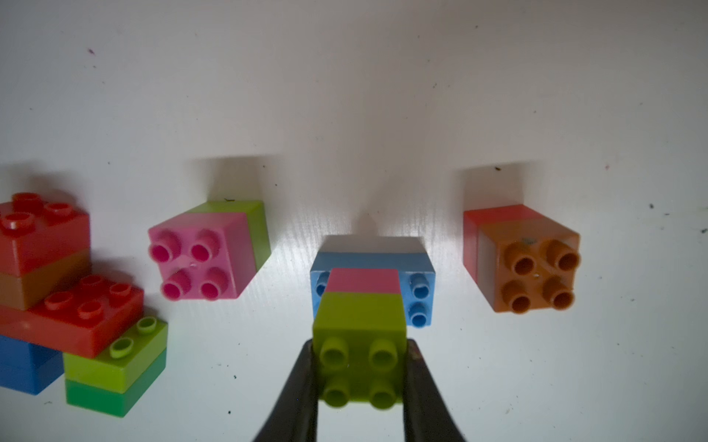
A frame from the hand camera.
**Question:** Does the spot at (601, 413) or the spot at (138, 393) sit farther from the camera?
**Answer:** spot at (601, 413)

**Question:** Find the distance between the spot at (631, 166) and the camera. Answer in cm. Number only.
**Answer:** 12.6

**Question:** I need the actual distance from the spot at (597, 251) to the spot at (558, 264), not the on-screen one. Answer in cm. Number only.
**Answer:** 6.5

**Question:** The spot at (193, 283) — depth? Answer in cm. Number only.
**Answer:** 10.7

**Question:** Work out how far the spot at (601, 413) is from the spot at (631, 166). Answer in cm. Number only.
**Answer:** 16.4

**Question:** Is it the case that the spot at (558, 264) is closer to the camera than the spot at (597, 251)?
**Answer:** Yes

**Question:** Let me know the depth of the spot at (370, 142). Answer in cm. Number only.
**Answer:** 12.5

**Question:** how far the spot at (138, 393) from the spot at (370, 142)
Answer in cm. Number only.
**Answer:** 19.5

